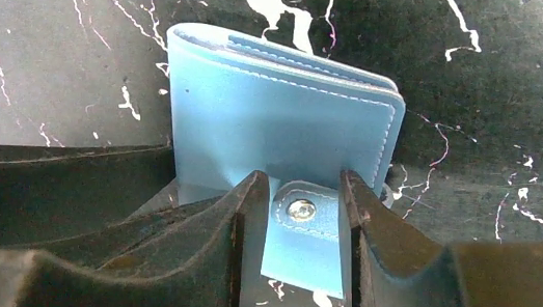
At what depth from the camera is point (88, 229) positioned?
17.4cm

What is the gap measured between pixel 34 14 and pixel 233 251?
13.4cm

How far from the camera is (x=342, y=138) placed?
0.137 meters

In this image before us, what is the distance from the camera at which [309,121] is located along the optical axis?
0.453 feet

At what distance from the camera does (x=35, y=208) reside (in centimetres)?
15.5

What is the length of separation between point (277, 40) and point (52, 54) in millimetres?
98

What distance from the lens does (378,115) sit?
12.9 cm

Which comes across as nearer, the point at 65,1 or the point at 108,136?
the point at 65,1

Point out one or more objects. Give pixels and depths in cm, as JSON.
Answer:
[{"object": "card holder", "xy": [278, 113], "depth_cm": 14.0}]

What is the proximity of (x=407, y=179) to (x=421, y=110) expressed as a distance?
31 millimetres

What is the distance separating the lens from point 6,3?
179mm

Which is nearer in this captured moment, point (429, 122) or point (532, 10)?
point (532, 10)

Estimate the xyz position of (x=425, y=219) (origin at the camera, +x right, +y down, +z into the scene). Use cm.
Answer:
(6.0, 2.6, 17.0)

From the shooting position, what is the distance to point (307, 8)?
134 mm

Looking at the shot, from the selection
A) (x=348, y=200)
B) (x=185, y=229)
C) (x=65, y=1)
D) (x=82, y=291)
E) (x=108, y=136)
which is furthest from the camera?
(x=108, y=136)

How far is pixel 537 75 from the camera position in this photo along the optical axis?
120mm

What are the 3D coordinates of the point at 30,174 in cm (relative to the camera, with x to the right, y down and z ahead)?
(-7.4, 0.6, 14.8)

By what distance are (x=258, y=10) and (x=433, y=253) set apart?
9.5 cm
